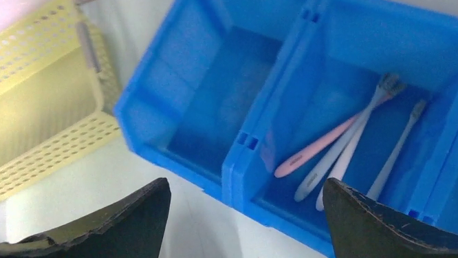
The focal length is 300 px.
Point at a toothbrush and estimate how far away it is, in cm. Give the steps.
Pixel: (388, 87)
Edges: (296, 190), (398, 76)
Span in pixels = sqrt((398 - 296)^2 + (190 - 76)^2) = 153 px
Real span ≈ 17.6 cm
Distance = focal length * real span / span in pixels = 300 * 17.6 / 153 = 34.5 cm
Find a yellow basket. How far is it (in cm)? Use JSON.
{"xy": [36, 87], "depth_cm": 49.9}
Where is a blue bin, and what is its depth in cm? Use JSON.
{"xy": [208, 71], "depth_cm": 41.6}
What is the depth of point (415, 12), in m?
0.251
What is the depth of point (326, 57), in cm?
35.8
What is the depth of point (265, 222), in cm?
30.3
